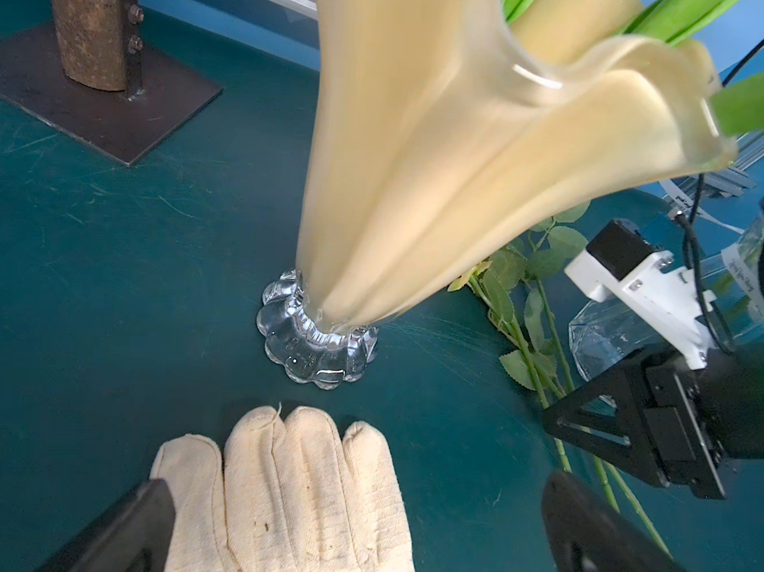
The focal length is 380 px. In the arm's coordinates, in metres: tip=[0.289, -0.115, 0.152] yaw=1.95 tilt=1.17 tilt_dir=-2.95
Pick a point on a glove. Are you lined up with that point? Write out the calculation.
Glove: at (294, 473)
Going straight down, the gripper lands at: (258, 526)
Offset right in the picture ≈ 0.016 m
Offset up in the picture ≈ 0.023 m
Picture right, in the arm's axes = (cos(yaw), sin(yaw)) = (cos(1.95), sin(1.95)) = (-0.370, 0.929)
Picture up, in the arm's axes = (-sin(yaw), cos(yaw)) = (-0.929, -0.370)
Move = offset right * picture right + offset up * picture up = 0.016 * (-0.370, 0.929) + 0.023 * (-0.929, -0.370) = (-0.027, 0.006) m
New position = tip + move = (0.289, -0.115) + (-0.027, 0.006) = (0.262, -0.109) m
Distance to move = sqrt((-0.027)^2 + 0.006^2) = 0.028 m
Lined up (within 0.02 m)? 0.028 >= 0.02, so no
